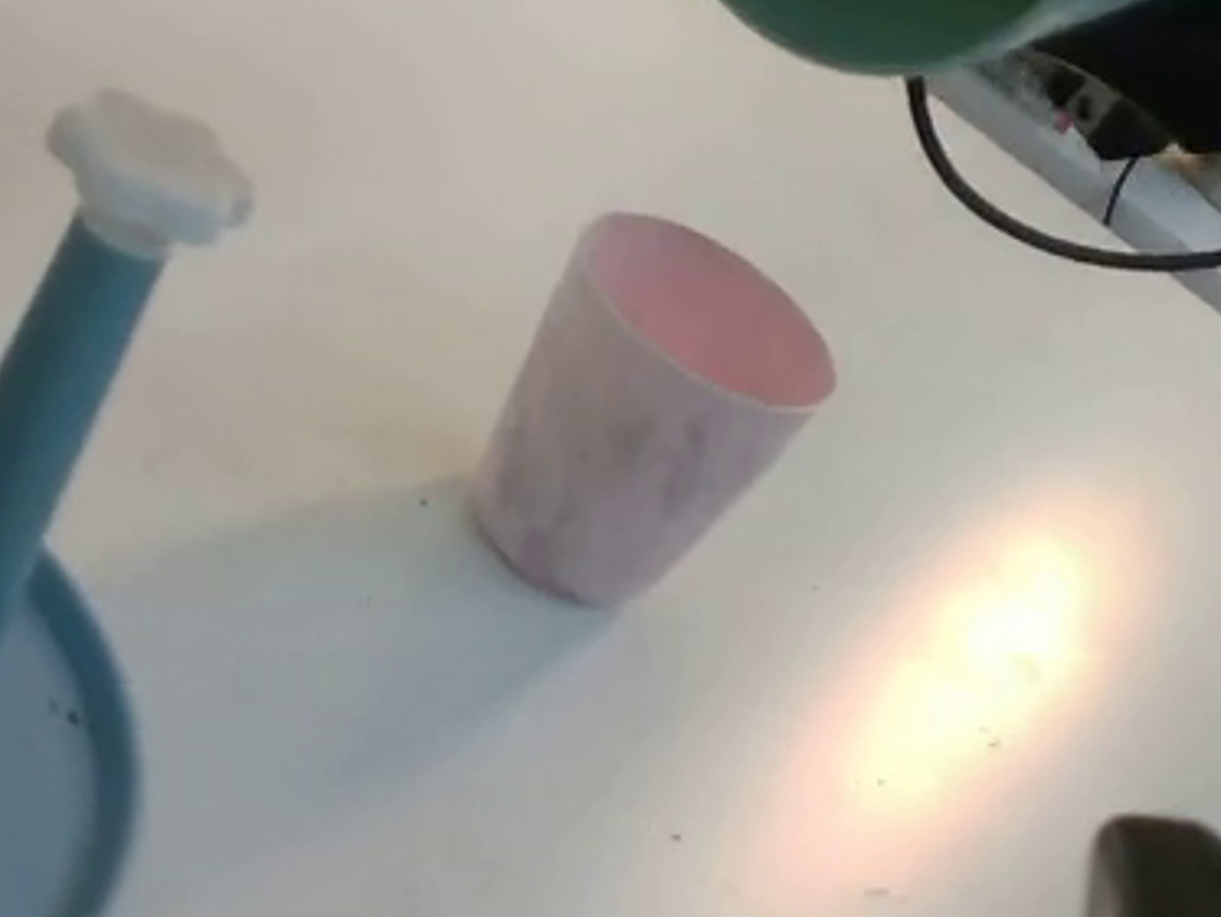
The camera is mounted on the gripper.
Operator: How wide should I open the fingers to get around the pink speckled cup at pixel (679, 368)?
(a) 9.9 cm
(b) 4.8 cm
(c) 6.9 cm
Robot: c
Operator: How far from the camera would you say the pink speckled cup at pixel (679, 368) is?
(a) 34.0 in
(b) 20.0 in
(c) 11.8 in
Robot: b
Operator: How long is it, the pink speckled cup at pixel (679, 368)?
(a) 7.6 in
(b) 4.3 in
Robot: b
